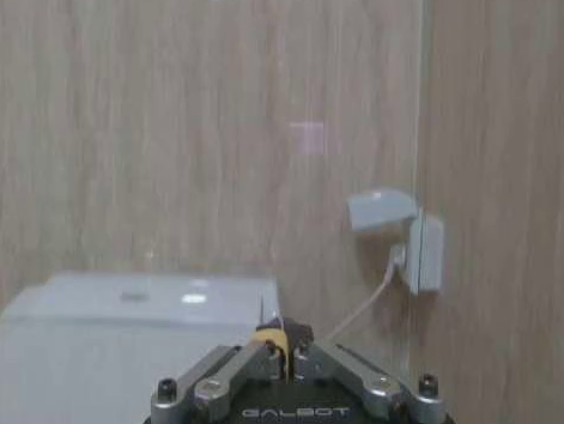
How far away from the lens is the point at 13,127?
2.624ft

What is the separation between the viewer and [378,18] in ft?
2.577

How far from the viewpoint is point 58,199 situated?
801 millimetres

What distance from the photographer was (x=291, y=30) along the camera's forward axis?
78.9 cm

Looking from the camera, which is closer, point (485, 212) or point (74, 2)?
point (485, 212)

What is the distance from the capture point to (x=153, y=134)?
0.798 m

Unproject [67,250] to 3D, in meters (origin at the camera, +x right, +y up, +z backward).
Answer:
(-0.455, -0.062, -0.801)

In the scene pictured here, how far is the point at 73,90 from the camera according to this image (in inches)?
31.47

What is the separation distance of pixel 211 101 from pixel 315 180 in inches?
9.69

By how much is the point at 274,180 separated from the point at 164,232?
24.4cm

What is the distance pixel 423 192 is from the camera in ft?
2.654

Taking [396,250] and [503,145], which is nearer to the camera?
[503,145]

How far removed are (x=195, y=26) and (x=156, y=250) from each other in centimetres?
35.7

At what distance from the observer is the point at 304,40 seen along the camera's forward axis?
0.789 m

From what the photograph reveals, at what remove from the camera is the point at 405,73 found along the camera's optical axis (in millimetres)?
782

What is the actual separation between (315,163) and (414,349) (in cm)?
34.4

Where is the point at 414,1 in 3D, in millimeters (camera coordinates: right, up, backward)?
(265, 316, -784)

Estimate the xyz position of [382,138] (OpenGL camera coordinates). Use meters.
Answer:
(0.200, 0.111, -0.782)

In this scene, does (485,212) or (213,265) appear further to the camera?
(213,265)

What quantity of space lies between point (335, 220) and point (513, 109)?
1.131 feet

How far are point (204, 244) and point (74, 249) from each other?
0.278m
